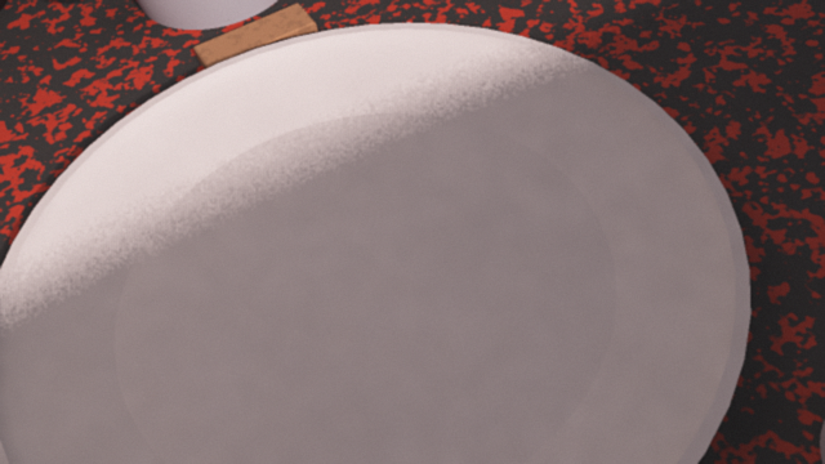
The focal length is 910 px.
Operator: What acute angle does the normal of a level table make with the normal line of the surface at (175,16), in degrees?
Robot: 81
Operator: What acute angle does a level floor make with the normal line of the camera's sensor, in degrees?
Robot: 49
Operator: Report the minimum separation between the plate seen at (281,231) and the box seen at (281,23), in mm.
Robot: 20
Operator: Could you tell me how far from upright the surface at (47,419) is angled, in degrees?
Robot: 69
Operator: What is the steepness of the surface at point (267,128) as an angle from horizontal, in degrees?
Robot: 14
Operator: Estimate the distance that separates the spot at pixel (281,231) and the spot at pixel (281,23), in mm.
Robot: 124
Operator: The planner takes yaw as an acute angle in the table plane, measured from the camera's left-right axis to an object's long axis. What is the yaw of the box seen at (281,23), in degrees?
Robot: 29
